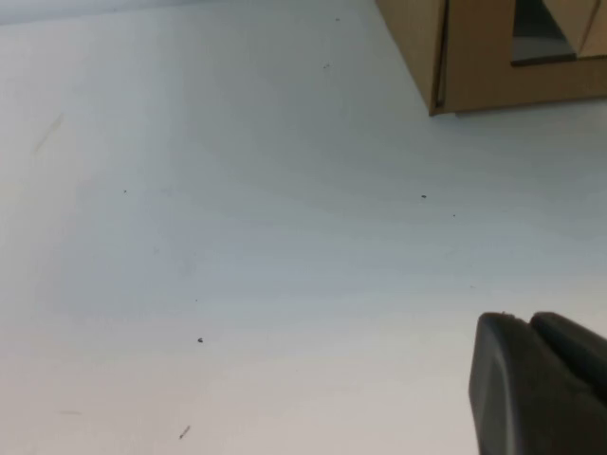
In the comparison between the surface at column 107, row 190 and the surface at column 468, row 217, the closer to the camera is the surface at column 468, row 217.
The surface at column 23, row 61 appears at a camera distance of 590 millimeters.
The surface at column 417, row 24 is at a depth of 468 millimeters.
